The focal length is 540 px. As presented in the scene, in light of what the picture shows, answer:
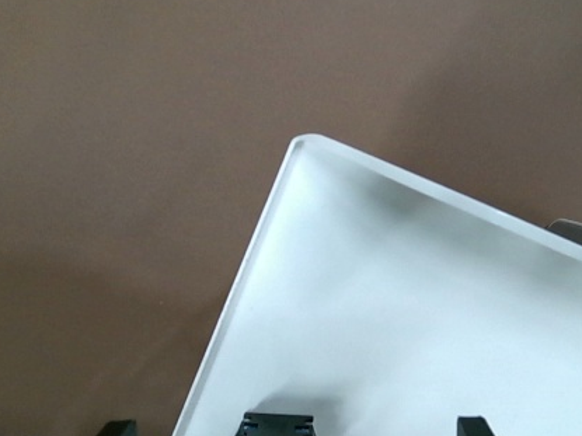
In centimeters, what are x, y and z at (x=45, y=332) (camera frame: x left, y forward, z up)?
(17.9, 40.8, -8.4)

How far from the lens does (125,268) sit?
39.6 centimetres

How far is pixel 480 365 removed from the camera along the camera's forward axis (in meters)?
0.242

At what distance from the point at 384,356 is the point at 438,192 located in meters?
0.080

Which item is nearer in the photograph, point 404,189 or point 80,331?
point 404,189

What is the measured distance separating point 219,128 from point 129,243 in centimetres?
10.4

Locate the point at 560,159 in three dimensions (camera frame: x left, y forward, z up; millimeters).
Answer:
(-187, 364, 41)

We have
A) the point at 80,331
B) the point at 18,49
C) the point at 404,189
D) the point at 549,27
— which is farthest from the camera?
the point at 80,331

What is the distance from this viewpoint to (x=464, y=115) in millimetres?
365

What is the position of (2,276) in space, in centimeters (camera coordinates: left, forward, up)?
(20.7, 40.4, -4.3)

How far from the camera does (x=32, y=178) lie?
39.2cm

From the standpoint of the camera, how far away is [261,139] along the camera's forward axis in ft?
1.235

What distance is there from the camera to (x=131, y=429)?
0.147 m

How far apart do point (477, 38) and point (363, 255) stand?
0.204 meters

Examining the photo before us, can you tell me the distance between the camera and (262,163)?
0.379 meters

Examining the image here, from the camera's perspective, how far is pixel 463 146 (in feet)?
1.206

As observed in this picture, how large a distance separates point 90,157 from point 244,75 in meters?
0.121

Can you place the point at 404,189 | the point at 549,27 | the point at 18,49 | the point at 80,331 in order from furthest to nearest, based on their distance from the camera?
the point at 80,331, the point at 18,49, the point at 549,27, the point at 404,189

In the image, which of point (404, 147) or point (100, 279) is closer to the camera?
point (404, 147)

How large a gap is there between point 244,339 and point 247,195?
155 millimetres

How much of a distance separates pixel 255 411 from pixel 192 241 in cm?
16.4

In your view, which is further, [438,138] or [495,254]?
[438,138]

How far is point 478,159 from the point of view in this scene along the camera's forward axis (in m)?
0.368
